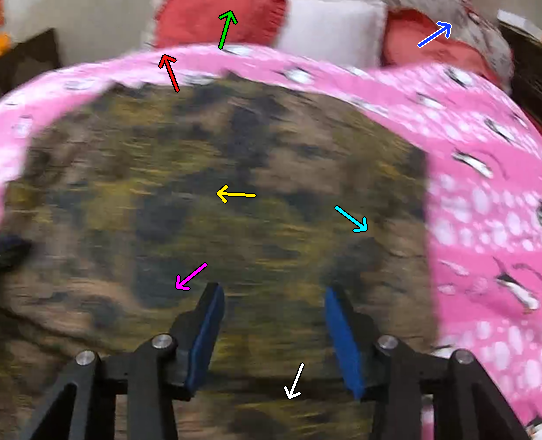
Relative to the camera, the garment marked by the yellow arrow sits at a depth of 17.8 cm.
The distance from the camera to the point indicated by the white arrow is 11.5 cm.
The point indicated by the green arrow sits 53.2 cm from the camera.
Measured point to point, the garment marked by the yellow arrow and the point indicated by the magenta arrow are 6.9 cm apart.
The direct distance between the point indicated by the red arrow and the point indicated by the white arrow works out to 42.8 cm.
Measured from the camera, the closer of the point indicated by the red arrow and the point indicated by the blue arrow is the point indicated by the red arrow.
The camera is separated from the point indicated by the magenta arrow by 14.4 cm.
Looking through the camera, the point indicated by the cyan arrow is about 16.2 cm away.
